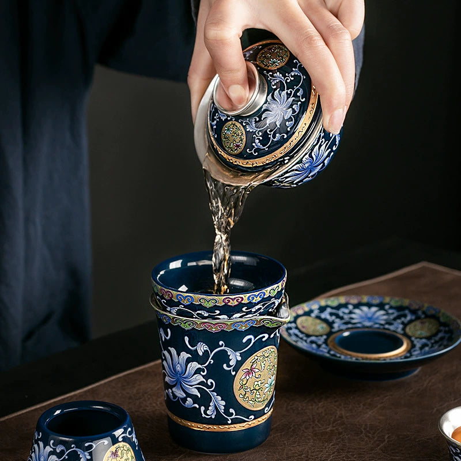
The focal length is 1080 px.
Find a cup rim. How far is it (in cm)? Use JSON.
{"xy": [210, 253], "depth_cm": 70.7}
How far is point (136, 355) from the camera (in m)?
0.81
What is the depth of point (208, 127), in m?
0.72
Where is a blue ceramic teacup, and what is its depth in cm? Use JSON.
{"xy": [220, 378], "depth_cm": 65.4}
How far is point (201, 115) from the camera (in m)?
0.74
